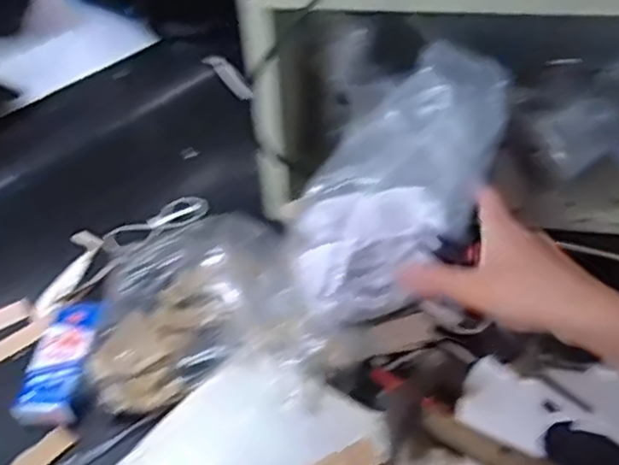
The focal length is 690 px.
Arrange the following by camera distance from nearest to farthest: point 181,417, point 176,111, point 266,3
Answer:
point 181,417 → point 266,3 → point 176,111

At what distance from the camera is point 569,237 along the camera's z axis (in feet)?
2.038

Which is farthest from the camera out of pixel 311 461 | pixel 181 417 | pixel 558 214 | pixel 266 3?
pixel 558 214

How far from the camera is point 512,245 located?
0.448 metres

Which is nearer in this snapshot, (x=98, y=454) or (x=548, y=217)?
(x=98, y=454)

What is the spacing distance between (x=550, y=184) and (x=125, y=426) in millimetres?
429

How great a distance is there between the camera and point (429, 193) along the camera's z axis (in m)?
0.519

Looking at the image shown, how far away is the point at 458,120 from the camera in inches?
20.09

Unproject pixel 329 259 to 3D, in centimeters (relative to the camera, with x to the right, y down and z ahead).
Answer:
(1.4, 2.0, 50.3)

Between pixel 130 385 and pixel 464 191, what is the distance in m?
0.286

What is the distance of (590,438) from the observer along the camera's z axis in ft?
1.582

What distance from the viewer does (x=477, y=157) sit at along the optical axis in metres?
0.520

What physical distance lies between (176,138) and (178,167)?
0.032 m

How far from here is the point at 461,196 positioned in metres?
0.510

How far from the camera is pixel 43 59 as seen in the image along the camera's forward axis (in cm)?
86.7

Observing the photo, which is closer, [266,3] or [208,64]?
[266,3]

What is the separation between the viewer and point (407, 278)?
19.07 inches

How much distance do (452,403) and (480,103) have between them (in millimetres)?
221

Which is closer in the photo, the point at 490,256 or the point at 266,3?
the point at 490,256

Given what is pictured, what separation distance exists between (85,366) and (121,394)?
0.034 metres

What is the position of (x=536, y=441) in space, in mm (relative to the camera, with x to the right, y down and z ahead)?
(159, 146, 491)

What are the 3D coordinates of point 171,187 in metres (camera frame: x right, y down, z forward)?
(-0.146, -0.047, 0.718)
